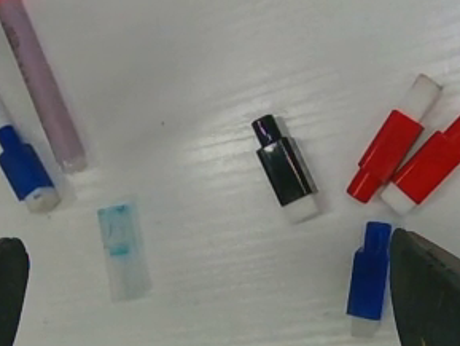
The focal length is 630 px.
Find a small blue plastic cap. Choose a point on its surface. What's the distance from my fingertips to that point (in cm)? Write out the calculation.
Where the fingertips would meet: at (205, 251), depth ≈ 14.9 cm
Small blue plastic cap: at (21, 165), depth ≈ 26.7 cm
Forward = object depth - fingertip depth = 26.7 - 14.9 = 11.8 cm
Right of the fingertips ≈ -8.2 cm
Down from the fingertips ≈ -2.1 cm
Total distance = √(forward² + right² + down²) = √(11.8² + (-8.2)² + (-2.1)²) = 14.5 cm
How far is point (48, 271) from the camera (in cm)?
27.7
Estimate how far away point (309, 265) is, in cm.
23.7
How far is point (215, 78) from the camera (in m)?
0.248
